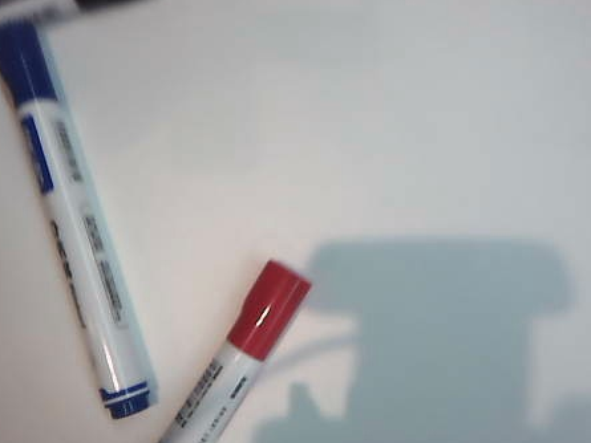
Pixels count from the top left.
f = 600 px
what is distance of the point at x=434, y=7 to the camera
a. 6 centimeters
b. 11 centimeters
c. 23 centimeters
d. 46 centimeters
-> c.
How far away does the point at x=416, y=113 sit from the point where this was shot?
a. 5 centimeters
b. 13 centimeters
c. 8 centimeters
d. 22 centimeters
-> d.
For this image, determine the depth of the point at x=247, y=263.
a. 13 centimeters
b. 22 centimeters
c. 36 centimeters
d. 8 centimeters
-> b.
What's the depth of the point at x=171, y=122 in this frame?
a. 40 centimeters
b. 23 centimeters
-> b.
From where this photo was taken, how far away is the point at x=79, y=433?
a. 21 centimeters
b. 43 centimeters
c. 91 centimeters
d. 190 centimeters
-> a.
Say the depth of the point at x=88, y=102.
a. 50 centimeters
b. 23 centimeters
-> b.
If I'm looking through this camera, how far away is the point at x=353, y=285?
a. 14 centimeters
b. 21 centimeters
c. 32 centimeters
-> b.
